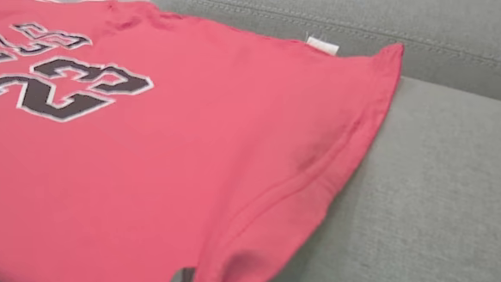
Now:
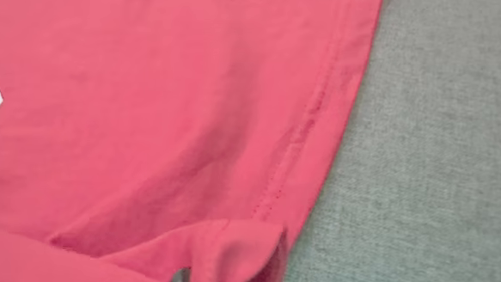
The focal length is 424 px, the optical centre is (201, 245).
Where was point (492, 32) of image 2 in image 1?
[487, 143]
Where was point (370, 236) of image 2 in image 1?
[399, 261]
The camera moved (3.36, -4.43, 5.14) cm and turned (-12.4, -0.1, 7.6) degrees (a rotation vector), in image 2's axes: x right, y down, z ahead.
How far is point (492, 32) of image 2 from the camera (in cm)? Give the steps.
In image 1: (487, 143)
Lens distortion: too large to triangulate
Depth ~ 18.4 cm
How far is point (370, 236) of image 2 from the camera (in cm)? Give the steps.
In image 1: (399, 261)
Lens distortion: small
With the camera's turn undone = (399, 261) rotated by (12.4, 0.1, -7.6) degrees = (399, 141)
Parallax in y = 141 - 236 = -95 px
Pixels from centre = 141 - 245 = -104 px
Depth = (focal length * move down - pixels from centre * move ahead) / parallax = (424 * (-4.43) - (-104) * 5.14) / (-95) = (-1878.32 - (-534.56)) / (-95) = -1343.76 / (-95) = 14.1 cm
